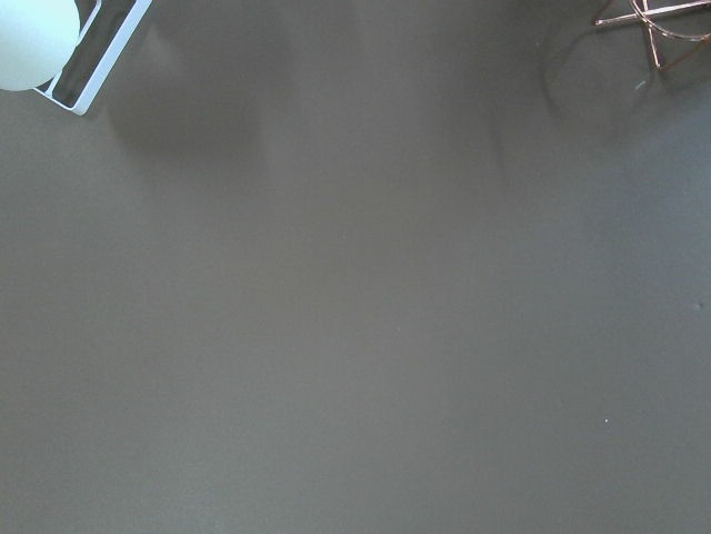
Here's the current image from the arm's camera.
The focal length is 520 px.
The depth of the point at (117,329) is 402 mm.
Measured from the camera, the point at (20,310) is 406 mm away.
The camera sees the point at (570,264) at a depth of 385 mm.
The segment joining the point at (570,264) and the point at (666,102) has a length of 138 mm.
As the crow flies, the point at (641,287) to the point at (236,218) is 308 mm.
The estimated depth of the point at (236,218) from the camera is 397 mm.
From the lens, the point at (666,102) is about 380 mm away.
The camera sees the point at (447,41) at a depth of 388 mm.
